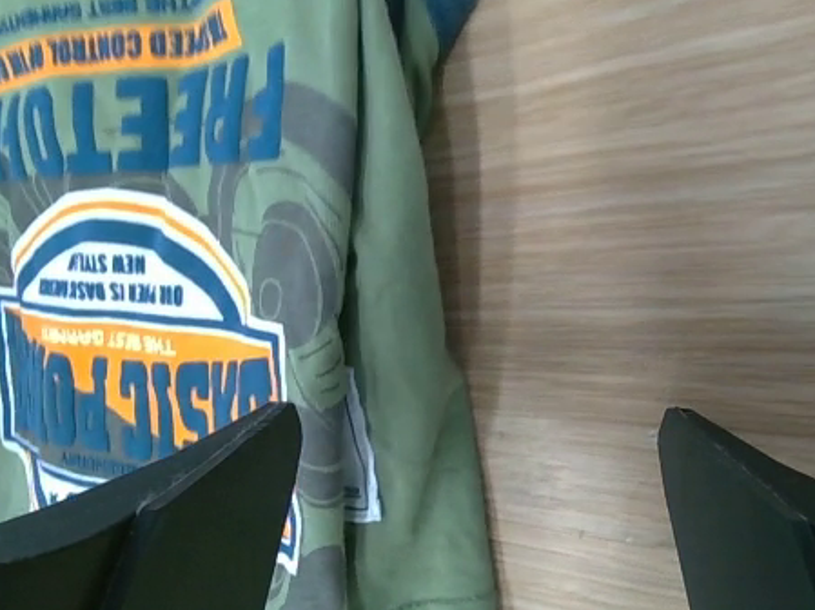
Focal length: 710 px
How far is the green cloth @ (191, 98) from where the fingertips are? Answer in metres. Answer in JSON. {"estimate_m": 0.121}
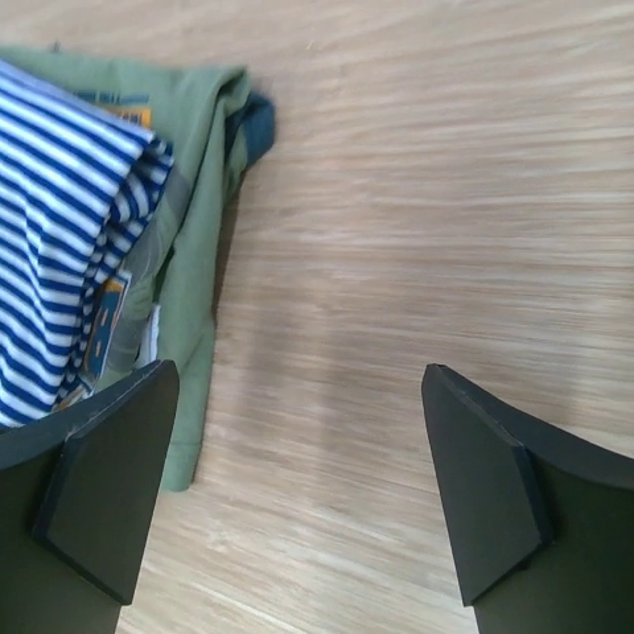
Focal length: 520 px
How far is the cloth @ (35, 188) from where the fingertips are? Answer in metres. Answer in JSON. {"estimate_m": 0.164}
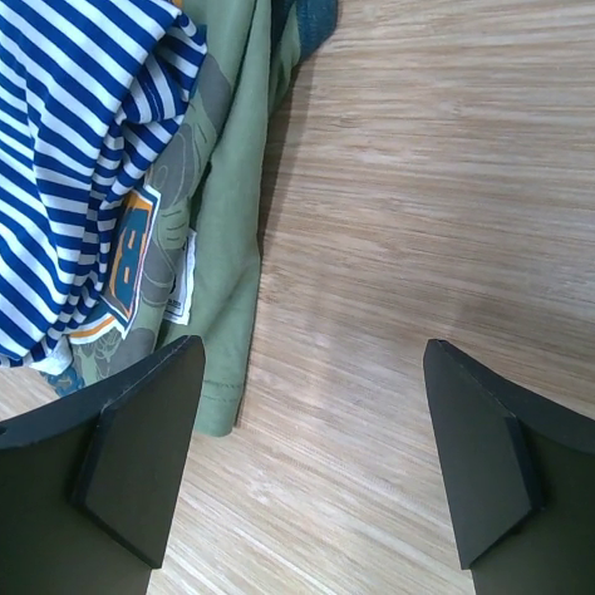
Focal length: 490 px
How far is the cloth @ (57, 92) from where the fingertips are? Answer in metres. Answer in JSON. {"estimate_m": 0.132}
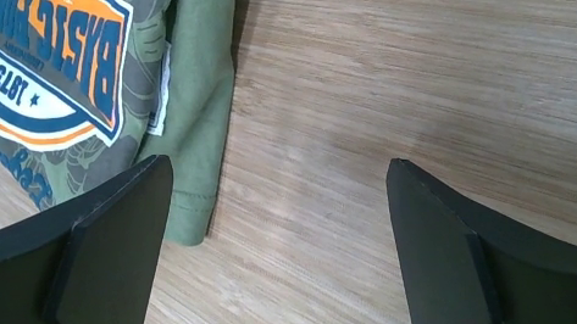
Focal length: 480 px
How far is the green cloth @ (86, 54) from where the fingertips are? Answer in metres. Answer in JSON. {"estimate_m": 0.120}
